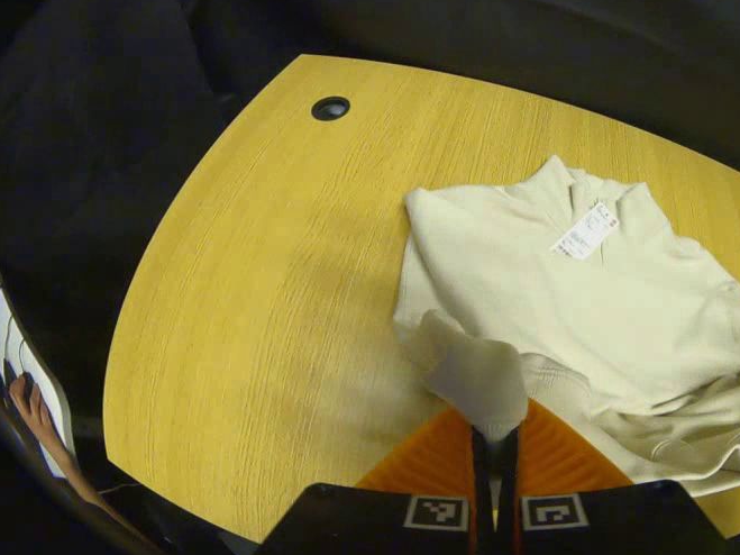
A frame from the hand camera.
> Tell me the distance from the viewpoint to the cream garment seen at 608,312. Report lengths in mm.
218
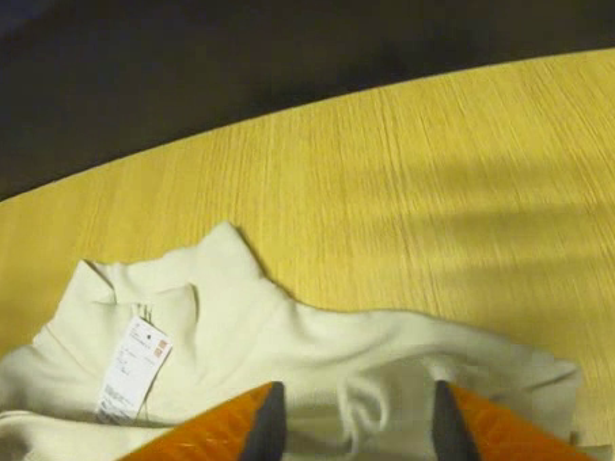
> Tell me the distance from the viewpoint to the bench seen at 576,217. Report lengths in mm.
236
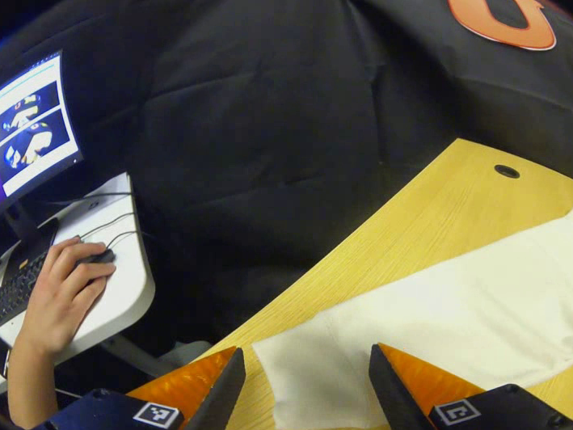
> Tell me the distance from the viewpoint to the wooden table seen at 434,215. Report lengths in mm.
307
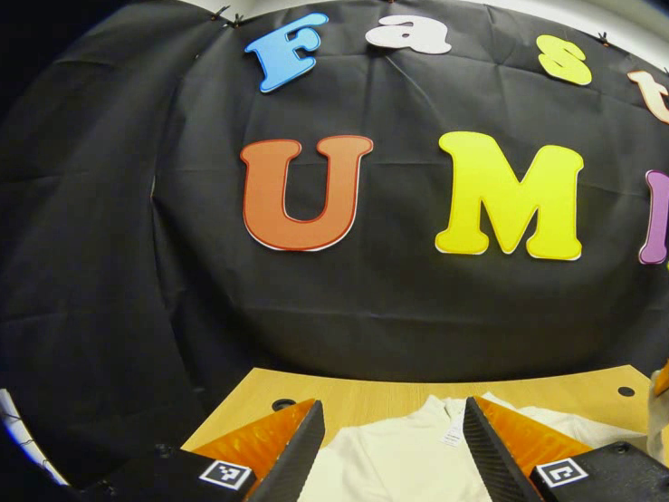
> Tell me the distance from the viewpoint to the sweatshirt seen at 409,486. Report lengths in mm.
276
